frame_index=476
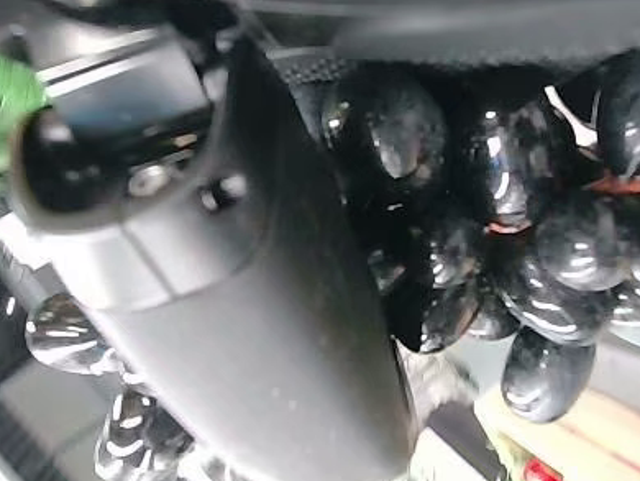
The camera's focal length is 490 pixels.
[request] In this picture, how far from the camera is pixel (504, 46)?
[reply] 62 mm
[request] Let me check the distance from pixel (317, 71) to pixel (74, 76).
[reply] 38 mm
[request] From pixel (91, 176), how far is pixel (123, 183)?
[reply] 7 mm
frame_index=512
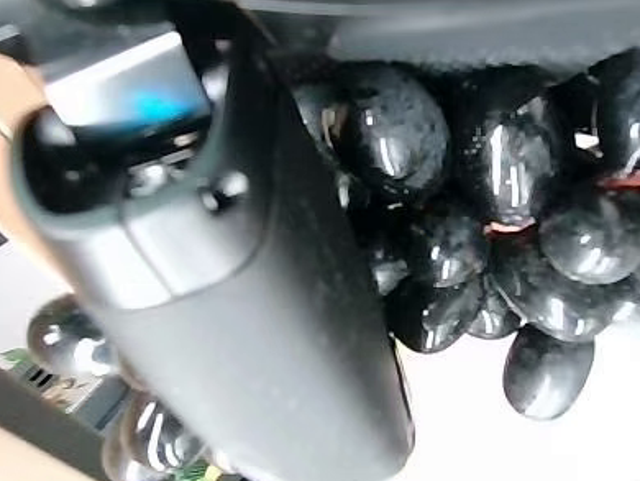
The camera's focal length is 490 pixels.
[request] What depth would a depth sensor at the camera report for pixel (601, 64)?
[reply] 79 mm
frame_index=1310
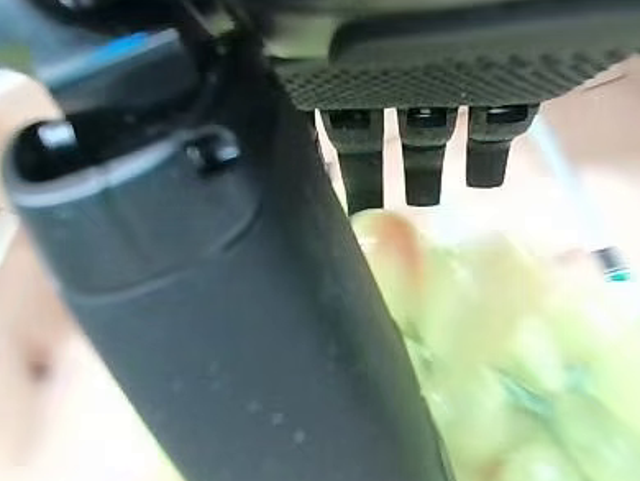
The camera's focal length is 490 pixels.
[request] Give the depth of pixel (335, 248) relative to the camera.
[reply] 70 mm
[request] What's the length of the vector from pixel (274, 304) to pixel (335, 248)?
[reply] 12 mm
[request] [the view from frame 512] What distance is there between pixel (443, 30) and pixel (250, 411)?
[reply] 61 mm
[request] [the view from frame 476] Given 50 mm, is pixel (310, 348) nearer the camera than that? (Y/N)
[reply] N
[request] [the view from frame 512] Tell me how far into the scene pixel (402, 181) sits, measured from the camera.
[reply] 90 mm
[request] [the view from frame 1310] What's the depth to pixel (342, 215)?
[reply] 73 mm
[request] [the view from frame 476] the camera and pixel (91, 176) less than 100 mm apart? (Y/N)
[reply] Y
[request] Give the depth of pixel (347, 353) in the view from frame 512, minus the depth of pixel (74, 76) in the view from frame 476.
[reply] 21 mm
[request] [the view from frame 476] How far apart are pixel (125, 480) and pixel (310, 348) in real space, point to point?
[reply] 80 mm
